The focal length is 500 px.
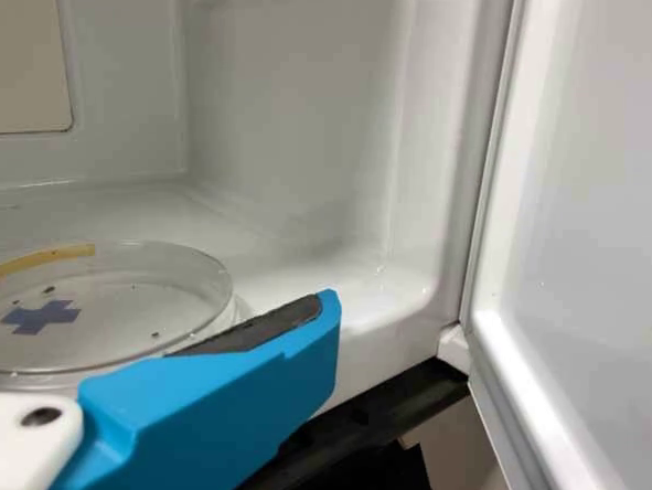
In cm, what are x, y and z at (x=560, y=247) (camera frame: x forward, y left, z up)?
(14.9, -7.0, -0.1)

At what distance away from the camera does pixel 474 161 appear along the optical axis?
0.20 meters

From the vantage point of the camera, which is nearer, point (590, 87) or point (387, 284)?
point (590, 87)

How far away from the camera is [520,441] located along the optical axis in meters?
0.15

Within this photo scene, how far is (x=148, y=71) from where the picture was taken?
349 millimetres

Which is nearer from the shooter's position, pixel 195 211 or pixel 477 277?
pixel 477 277

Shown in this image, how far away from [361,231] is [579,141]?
0.397 feet

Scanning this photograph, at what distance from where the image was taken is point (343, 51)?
0.23 meters

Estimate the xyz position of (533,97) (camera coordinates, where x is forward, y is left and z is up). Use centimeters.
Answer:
(15.8, -6.6, 4.7)

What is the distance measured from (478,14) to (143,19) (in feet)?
0.81

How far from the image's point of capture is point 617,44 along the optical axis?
4.96 inches

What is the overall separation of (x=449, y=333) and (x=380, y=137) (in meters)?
0.10

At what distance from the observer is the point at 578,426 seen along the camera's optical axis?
13.1cm

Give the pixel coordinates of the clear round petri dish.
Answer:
[125,310]

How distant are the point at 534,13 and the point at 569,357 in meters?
0.10

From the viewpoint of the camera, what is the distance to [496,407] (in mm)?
174

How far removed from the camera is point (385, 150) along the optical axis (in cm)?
22.4

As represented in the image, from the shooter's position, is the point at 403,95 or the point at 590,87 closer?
the point at 590,87
